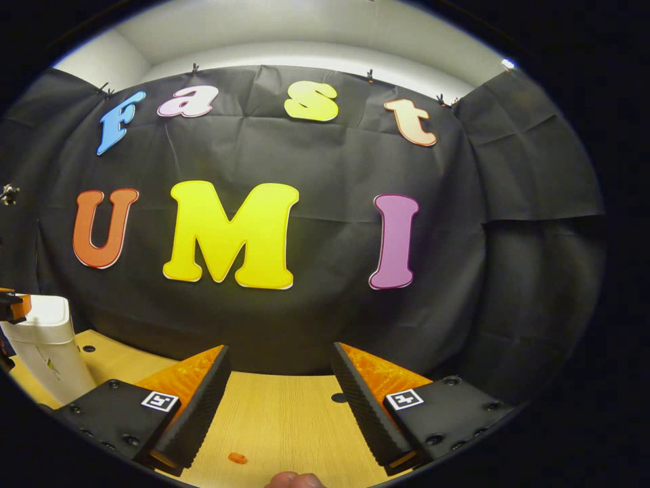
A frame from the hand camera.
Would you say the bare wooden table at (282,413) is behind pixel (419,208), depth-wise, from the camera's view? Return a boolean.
False
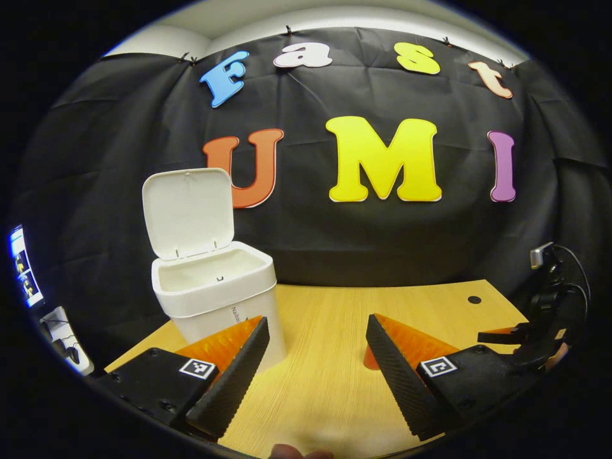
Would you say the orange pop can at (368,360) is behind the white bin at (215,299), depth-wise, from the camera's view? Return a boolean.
True
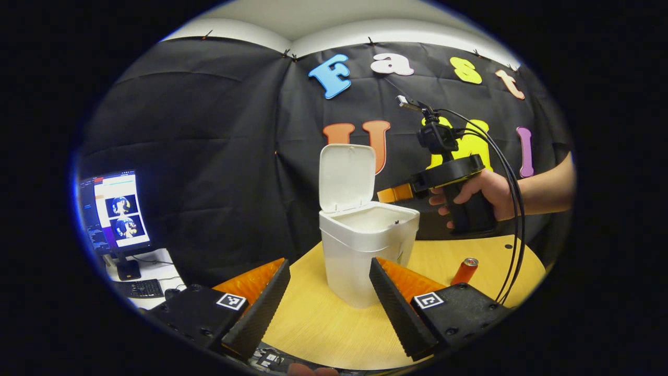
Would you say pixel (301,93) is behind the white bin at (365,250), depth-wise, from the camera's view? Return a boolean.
True
